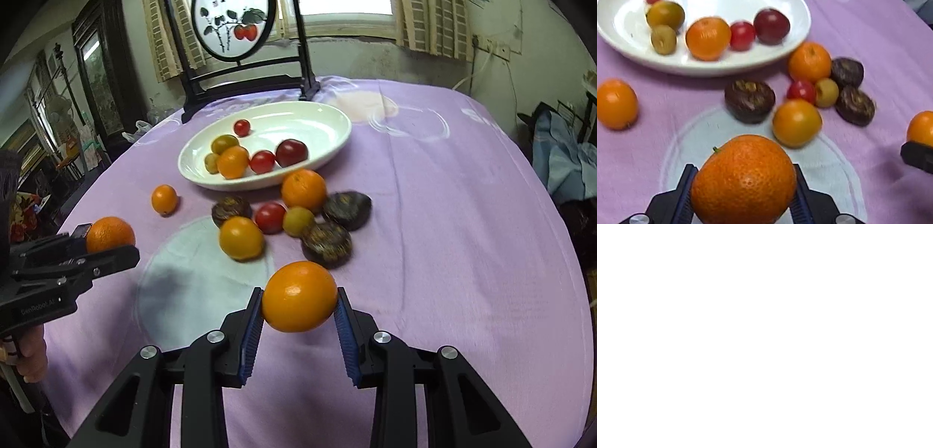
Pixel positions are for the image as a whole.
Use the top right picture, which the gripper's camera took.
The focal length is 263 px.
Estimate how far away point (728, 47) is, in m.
0.269
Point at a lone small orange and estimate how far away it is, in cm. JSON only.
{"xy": [615, 104], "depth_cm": 18.3}
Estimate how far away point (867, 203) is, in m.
0.189
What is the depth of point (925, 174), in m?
0.212
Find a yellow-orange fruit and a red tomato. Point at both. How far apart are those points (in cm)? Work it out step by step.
Yellow-orange fruit: at (796, 123), depth ≈ 19.7 cm
Red tomato: at (801, 91), depth ≈ 22.6 cm
Gap across the image ≈ 2.8 cm
Depth gap = 22.6 - 19.7 = 2.9 cm
Distance = √(gap across the image² + depth gap²) = √(2.8² + 2.9²) = 4.0 cm
